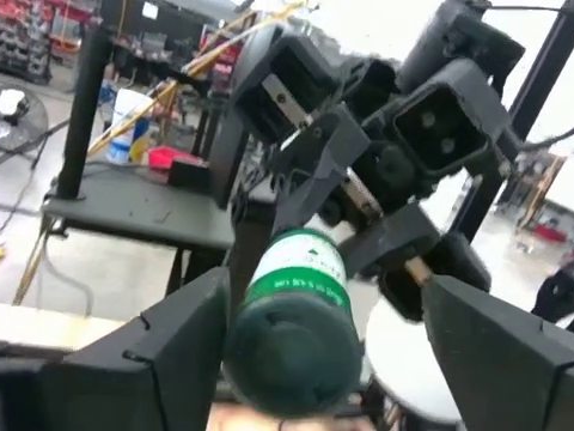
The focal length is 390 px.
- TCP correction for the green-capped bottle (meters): 0.010 to the left, 0.008 down
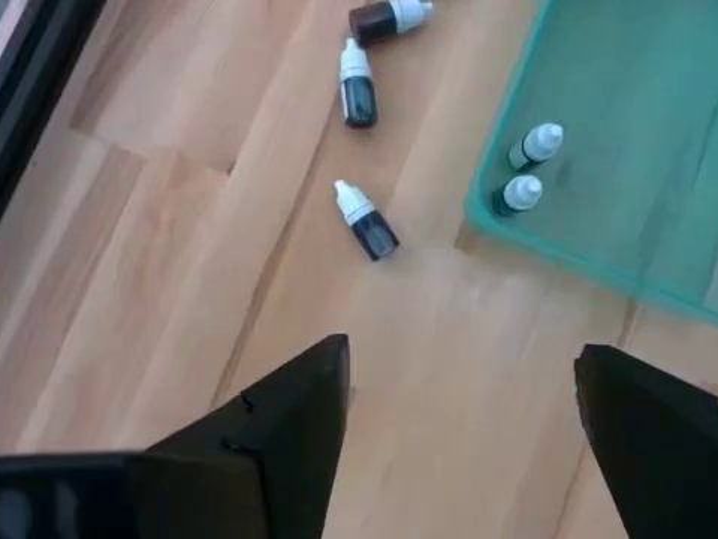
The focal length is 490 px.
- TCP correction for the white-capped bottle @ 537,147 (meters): 0.049 to the right, 0.031 up
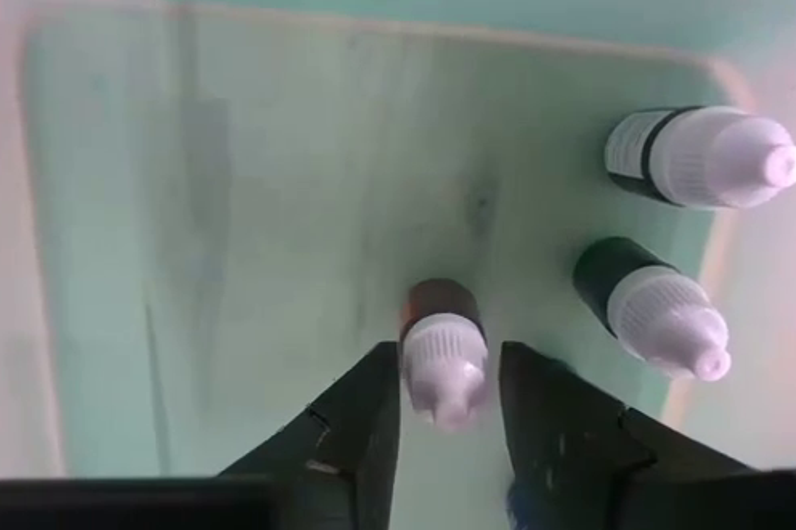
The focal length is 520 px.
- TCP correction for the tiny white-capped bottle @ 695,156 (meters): 0.036 to the right, 0.045 up
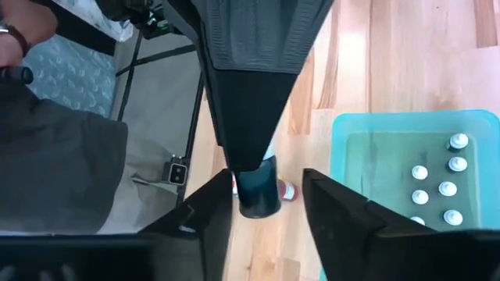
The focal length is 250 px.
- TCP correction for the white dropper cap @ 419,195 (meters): 0.207 to the right, 0.125 down
